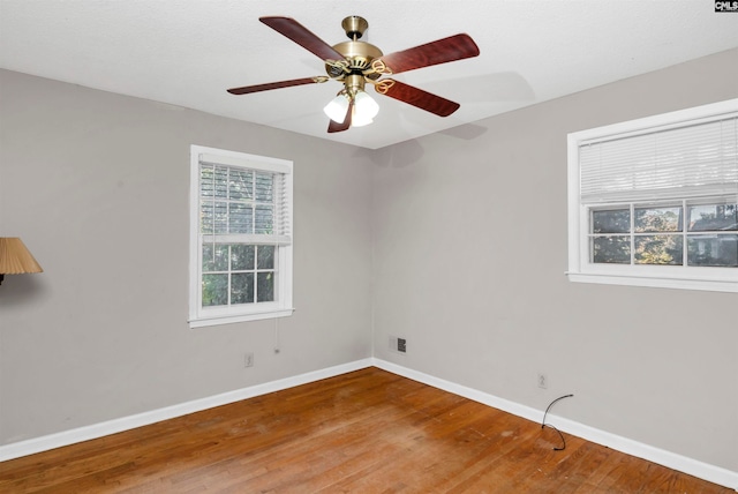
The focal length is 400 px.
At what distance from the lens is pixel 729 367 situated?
2383 millimetres

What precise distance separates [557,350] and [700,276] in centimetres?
107

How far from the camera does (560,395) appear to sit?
3.10 meters

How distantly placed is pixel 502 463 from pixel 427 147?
291cm

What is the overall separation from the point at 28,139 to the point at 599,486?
4.29 m

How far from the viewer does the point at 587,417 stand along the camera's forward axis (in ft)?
9.68

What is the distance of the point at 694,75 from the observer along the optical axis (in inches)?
99.0

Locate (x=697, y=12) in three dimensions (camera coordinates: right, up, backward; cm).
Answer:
(164, 118, -201)

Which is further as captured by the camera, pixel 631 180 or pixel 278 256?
pixel 278 256

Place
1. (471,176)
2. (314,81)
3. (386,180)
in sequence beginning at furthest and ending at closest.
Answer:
1. (386,180)
2. (471,176)
3. (314,81)

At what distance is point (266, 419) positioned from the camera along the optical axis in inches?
129

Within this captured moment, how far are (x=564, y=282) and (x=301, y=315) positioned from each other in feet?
8.14

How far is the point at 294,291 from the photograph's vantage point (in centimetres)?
411

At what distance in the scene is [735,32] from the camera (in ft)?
7.22

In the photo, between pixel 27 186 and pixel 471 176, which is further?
pixel 471 176

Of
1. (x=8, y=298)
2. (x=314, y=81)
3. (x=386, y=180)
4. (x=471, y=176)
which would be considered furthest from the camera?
(x=386, y=180)

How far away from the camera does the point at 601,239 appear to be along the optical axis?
119 inches

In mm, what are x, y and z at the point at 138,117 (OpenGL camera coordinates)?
(-1825, 1029, -3182)

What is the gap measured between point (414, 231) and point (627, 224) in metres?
1.98

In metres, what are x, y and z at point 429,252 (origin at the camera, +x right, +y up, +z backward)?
(0.63, -0.05, -4.15)

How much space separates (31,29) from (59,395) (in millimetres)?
2346

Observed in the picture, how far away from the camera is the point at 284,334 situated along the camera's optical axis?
13.1 feet

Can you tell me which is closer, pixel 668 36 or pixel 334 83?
pixel 668 36
